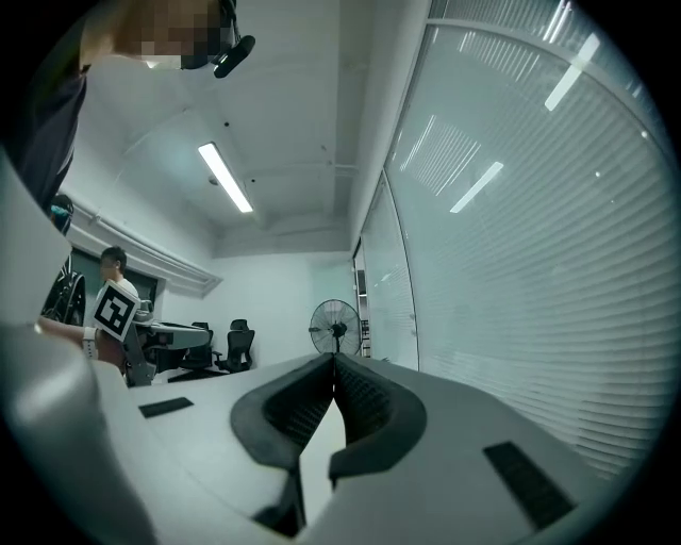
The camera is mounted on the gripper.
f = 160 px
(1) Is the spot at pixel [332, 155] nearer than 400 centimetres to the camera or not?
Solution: yes
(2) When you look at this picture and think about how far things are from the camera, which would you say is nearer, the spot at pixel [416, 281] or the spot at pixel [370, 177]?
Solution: The spot at pixel [416, 281] is nearer.
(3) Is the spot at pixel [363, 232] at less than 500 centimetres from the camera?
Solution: yes
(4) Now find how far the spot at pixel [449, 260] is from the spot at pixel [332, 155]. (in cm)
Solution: About 222 centimetres apart.
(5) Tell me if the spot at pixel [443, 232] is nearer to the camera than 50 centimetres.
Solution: no
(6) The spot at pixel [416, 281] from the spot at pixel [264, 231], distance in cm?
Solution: 336 centimetres
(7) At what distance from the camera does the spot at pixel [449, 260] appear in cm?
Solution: It's roughly 61 centimetres from the lens.
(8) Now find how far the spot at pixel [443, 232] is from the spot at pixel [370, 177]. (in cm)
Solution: Around 126 centimetres.
